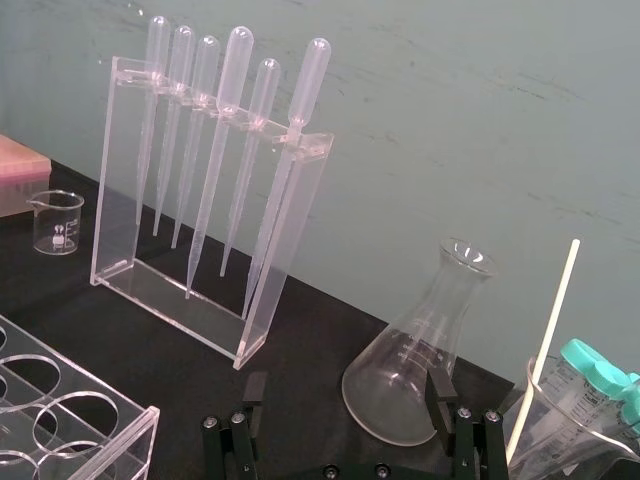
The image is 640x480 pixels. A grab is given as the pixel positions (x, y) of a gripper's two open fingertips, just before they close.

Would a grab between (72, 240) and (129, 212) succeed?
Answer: No

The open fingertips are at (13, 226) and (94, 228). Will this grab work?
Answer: Yes

